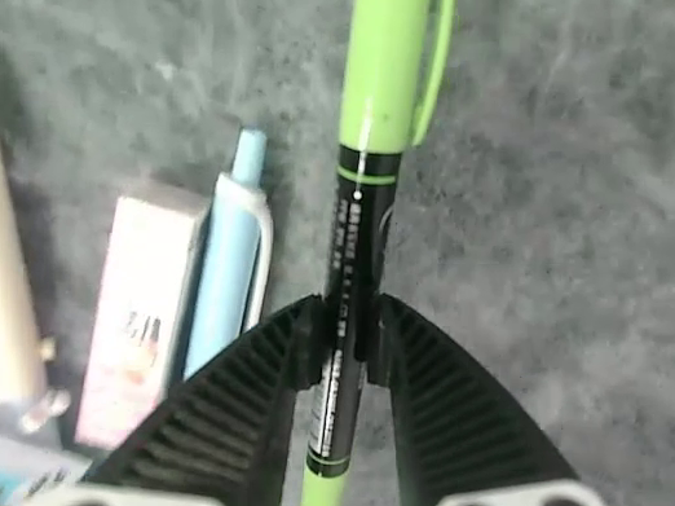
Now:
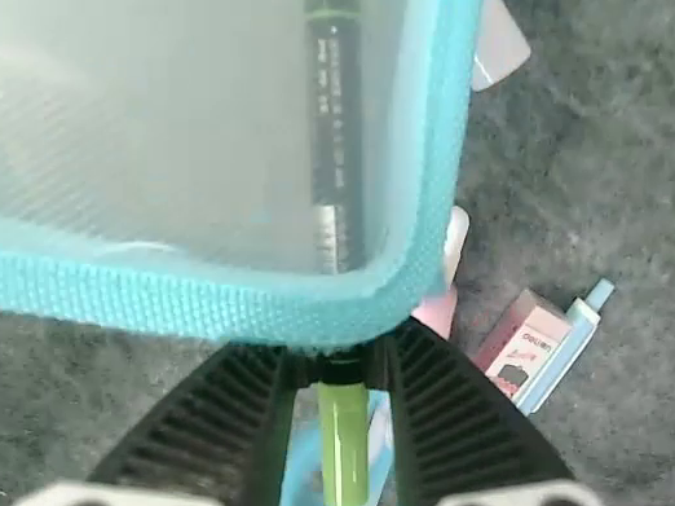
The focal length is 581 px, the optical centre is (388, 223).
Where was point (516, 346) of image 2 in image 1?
[117, 271]
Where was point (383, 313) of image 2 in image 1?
out of view
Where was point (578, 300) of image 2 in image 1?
[223, 179]
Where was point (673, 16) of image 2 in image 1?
out of view
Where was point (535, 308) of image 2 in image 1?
[118, 199]
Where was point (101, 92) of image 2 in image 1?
out of view
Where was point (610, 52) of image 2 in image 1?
out of view
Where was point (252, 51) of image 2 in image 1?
out of view
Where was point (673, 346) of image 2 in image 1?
[418, 219]
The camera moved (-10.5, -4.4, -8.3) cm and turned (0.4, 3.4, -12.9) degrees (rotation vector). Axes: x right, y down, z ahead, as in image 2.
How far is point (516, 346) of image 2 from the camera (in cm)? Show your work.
Same point in image 1: (117, 271)
Lens distortion: small
Corrected for the turn = (117, 271) rotated by (-0.4, -3.4, 12.9) degrees = (69, 209)
Parallax in x = 69 - 516 = -447 px
Pixels from centre = 69 - 388 = -319 px
Depth = (focal length * move right - pixels from centre * move ahead) / parallax = (581 * (-10.5) - (-319) * (-8.3)) / (-447) = (-6100.5 - 2647.7) / (-447) = -8748.2 / (-447) = 19.6 cm
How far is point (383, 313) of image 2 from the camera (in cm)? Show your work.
Same point in image 1: out of view, so can't triangulate
Estimated depth: about 10.9 cm
